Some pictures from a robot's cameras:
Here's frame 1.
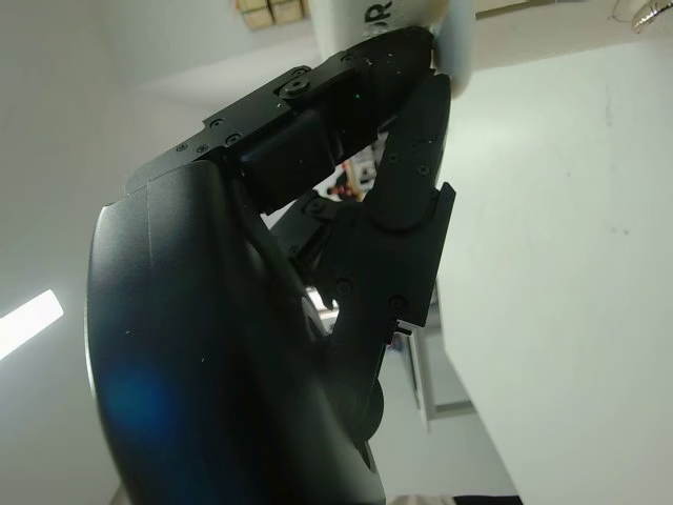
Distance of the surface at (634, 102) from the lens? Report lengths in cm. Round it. 16
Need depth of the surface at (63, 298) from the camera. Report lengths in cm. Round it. 238
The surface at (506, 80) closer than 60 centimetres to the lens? yes
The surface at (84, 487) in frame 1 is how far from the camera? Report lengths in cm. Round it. 246
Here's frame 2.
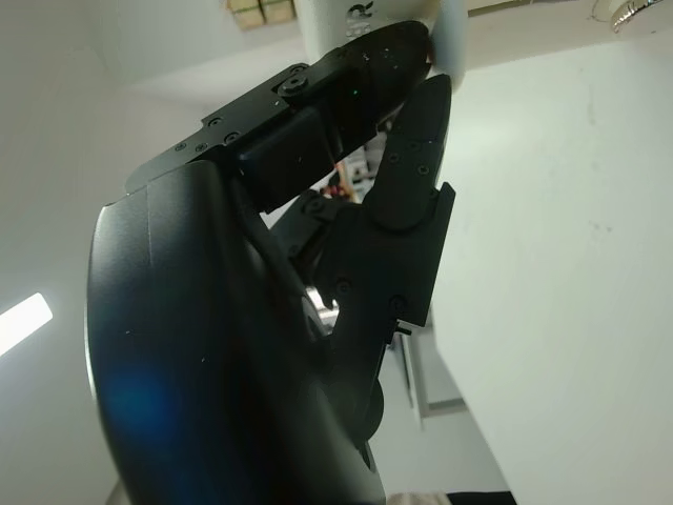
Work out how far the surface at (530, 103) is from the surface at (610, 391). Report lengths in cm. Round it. 22
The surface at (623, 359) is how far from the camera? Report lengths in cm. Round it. 20
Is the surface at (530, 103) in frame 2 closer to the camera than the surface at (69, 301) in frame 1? yes
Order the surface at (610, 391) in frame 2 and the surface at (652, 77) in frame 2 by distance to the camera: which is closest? surface at (652, 77) in frame 2
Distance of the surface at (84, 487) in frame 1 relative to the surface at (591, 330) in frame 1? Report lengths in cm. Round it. 365
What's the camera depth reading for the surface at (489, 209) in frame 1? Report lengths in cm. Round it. 40
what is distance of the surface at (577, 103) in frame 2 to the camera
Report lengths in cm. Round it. 19
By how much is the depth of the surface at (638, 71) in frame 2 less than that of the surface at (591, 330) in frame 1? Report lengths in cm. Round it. 10
